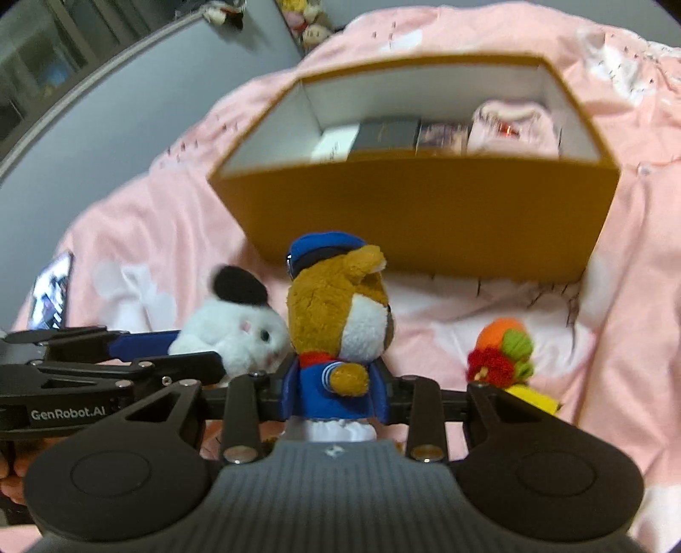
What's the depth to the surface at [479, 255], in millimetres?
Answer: approx. 217 millimetres
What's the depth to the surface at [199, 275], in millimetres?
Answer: approx. 284 millimetres
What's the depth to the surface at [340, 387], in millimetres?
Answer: approx. 109 millimetres
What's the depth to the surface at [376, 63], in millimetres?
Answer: approx. 295 millimetres
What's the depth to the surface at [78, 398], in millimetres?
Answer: approx. 83 millimetres
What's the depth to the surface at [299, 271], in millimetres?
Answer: approx. 153 millimetres
